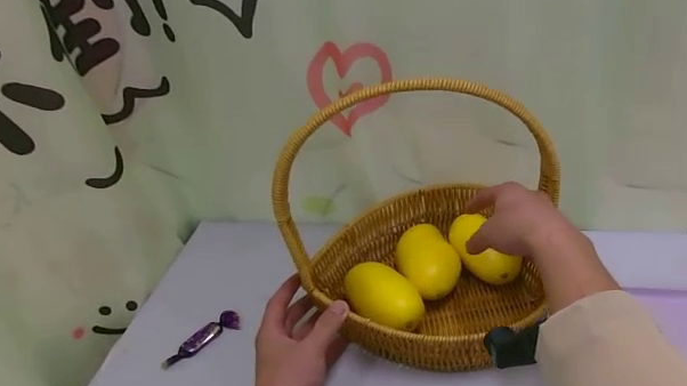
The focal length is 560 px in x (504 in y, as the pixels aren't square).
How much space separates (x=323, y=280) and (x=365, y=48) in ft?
0.896

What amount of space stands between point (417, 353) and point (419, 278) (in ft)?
0.305

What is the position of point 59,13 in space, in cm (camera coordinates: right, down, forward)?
(-25.2, -17.9, 60.4)

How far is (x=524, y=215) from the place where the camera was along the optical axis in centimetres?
42.3

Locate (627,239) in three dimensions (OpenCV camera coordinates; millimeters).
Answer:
(342, 60, 623)

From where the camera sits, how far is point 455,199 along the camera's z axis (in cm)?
66.7

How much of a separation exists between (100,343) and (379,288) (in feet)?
1.125

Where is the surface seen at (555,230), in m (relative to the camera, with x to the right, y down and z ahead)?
(0.155, 0.029, 0.390)

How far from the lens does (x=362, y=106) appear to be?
0.635m

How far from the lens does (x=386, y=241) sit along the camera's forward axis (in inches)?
26.32

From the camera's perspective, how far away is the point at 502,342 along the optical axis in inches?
15.47

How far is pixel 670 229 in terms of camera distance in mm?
628

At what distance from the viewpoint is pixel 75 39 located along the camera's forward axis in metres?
0.625

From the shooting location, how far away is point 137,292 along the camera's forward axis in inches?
27.06

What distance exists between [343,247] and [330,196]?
0.108m

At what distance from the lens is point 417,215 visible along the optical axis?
2.221 ft
